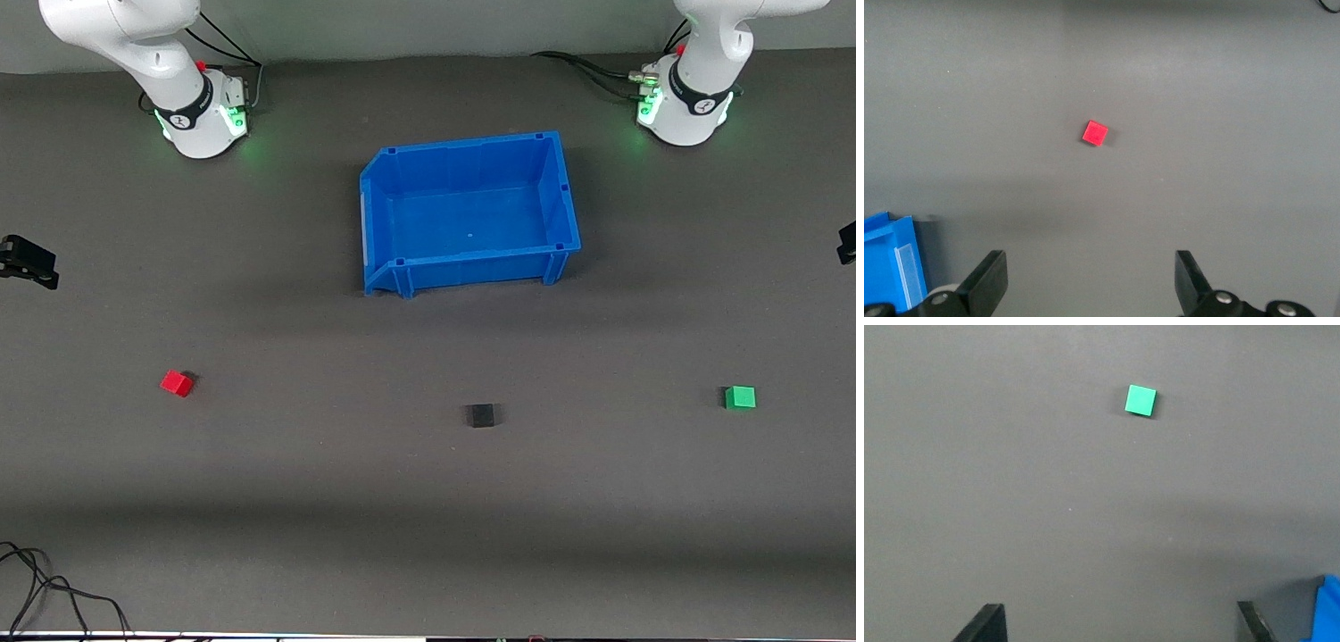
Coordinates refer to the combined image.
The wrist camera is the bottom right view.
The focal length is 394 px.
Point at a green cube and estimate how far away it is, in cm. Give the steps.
Pixel: (1140, 400)
Endpoints: (1126, 397), (1154, 403)
Size in the image = √((1154 − 1126)² + (403 − 397)²) = 29 px
Actual size ≈ 3.8 cm
Depth = focal length × actual size / size in the image = 394 × 3.8 / 29 = 51.6 cm
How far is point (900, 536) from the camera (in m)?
0.619
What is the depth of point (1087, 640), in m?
0.647
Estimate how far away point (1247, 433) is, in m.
0.567
